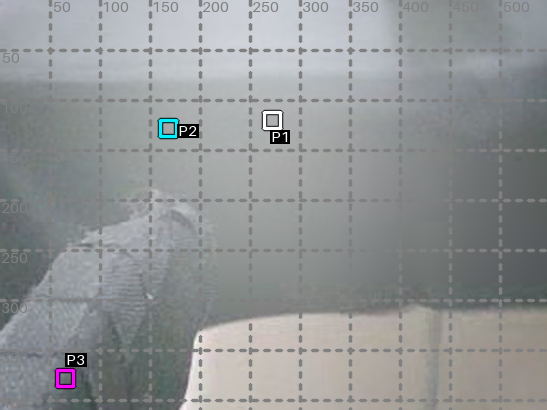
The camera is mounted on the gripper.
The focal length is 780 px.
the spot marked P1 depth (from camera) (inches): 8.8
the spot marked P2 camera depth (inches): 9.2
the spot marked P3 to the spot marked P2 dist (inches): 6.6
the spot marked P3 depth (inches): 2.8
